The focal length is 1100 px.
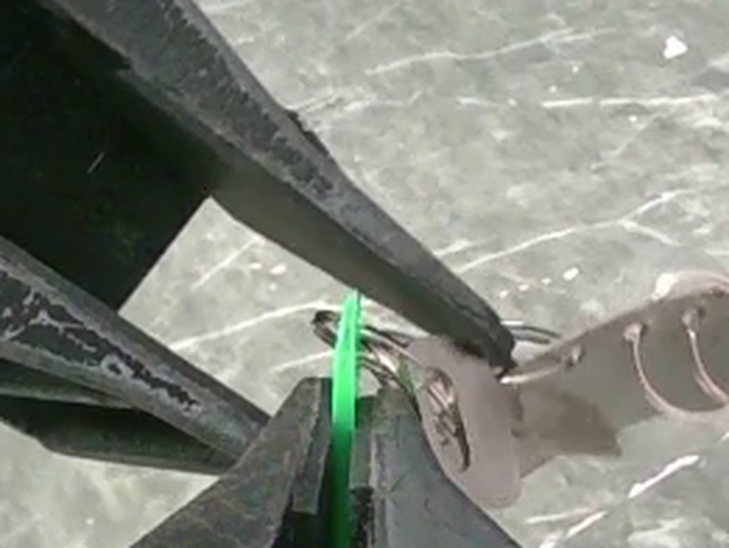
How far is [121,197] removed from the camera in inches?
7.80

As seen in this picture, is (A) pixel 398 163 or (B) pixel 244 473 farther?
(A) pixel 398 163

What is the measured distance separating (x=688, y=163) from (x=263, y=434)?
41.5 cm

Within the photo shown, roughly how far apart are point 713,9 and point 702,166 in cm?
9.7

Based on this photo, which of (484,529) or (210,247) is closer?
(484,529)

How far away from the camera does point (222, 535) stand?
0.090 m

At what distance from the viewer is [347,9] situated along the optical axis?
2.067 feet

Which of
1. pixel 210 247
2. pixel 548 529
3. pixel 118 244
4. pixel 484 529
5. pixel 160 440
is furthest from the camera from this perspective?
pixel 210 247

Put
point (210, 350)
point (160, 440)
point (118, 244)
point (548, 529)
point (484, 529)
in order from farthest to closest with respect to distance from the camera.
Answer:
point (210, 350) > point (548, 529) > point (118, 244) > point (160, 440) > point (484, 529)

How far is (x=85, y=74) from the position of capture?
180mm

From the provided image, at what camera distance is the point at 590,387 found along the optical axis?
0.182 metres

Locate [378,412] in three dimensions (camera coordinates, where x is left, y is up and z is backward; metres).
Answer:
(-0.002, -0.016, -0.126)

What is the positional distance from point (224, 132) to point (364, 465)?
0.071 m

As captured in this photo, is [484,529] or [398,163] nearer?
[484,529]

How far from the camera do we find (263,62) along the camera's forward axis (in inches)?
24.78

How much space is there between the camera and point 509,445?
0.181 meters

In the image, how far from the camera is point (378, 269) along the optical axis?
17.0 cm

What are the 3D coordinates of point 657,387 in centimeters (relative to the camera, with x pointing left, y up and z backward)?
(-4.9, -1.9, -18.3)

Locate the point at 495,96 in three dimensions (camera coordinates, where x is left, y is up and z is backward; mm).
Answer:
(-67, 90, -557)

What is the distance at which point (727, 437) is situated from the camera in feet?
1.385

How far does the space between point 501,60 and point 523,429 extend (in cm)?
41.2

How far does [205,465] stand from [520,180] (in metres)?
0.373

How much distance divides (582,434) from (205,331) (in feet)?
1.213
